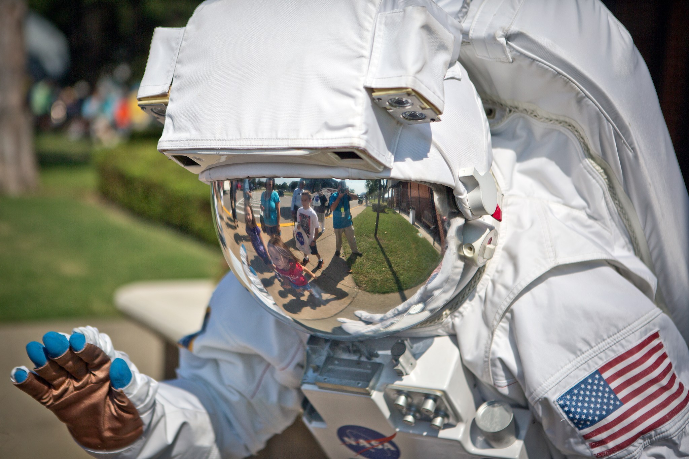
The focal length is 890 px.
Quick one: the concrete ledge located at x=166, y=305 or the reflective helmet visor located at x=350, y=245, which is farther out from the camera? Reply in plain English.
The concrete ledge is the more distant one.

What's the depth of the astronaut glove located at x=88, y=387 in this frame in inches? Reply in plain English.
I'd estimate 43.0 inches.

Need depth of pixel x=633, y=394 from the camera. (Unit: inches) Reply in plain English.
Approximately 40.2 inches.

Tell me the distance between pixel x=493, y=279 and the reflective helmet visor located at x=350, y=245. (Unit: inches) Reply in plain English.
The distance is about 8.2 inches.

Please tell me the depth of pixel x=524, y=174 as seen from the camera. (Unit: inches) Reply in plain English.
About 44.7 inches from the camera.

